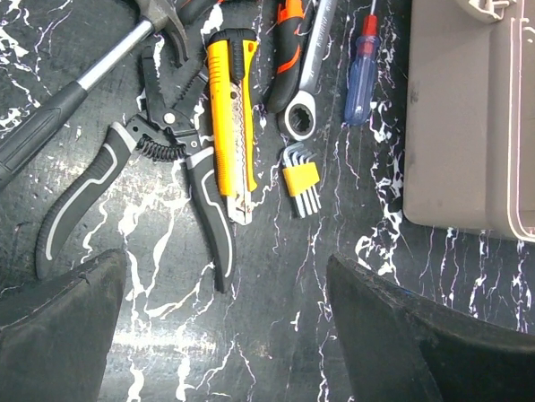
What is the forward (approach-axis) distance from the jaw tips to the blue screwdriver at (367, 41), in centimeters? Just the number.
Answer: 26.0
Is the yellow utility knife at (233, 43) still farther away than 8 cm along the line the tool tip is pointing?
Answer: Yep
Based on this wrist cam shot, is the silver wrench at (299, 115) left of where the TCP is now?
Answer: Nope
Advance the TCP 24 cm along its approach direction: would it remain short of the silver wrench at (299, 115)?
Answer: Nope
